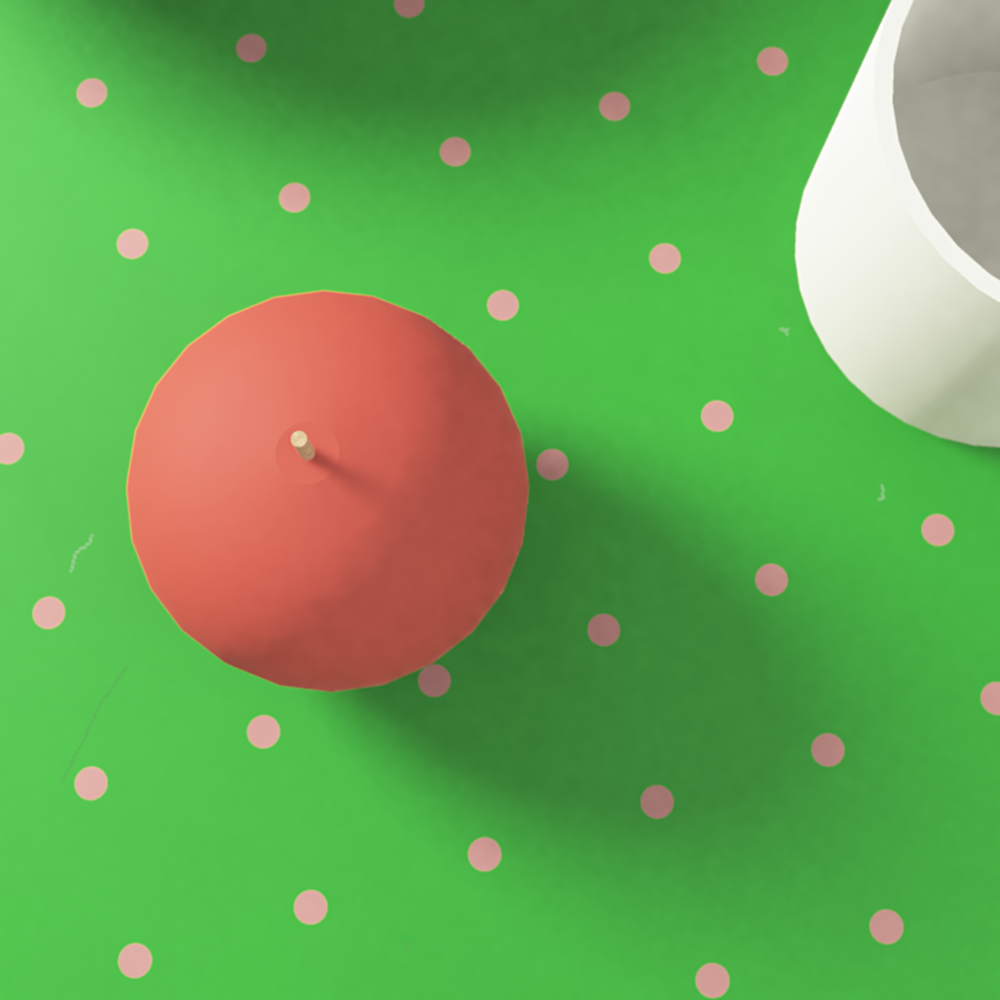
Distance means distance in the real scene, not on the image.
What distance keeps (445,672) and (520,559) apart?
27mm

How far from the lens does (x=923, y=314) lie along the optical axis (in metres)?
0.282

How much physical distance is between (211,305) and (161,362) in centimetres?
1.6

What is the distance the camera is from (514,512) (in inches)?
11.20

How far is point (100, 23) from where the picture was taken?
0.350 metres

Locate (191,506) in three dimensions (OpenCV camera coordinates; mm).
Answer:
(-50, 1, 268)

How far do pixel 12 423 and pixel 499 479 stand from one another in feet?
0.374

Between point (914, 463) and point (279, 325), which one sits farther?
point (914, 463)

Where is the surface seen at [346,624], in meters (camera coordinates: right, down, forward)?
(-0.025, 0.020, 0.270)

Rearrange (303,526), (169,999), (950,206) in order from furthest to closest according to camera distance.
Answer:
(950,206)
(169,999)
(303,526)

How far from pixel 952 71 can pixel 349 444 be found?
160 mm

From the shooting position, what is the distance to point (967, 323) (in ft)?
0.894

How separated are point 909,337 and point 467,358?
8.0 cm

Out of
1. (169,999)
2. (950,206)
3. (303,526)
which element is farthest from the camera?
(950,206)

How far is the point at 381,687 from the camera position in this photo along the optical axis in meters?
0.323

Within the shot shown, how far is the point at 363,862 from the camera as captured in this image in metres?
0.317

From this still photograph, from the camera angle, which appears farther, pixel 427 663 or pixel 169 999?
pixel 169 999

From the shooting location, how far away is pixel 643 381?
334 millimetres

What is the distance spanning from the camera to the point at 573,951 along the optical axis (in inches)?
12.35

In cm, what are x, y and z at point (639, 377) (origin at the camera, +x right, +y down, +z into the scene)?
(2.8, -2.5, 33.4)

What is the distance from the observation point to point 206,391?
0.892ft

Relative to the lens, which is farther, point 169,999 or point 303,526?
point 169,999

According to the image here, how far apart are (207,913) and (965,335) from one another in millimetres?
177
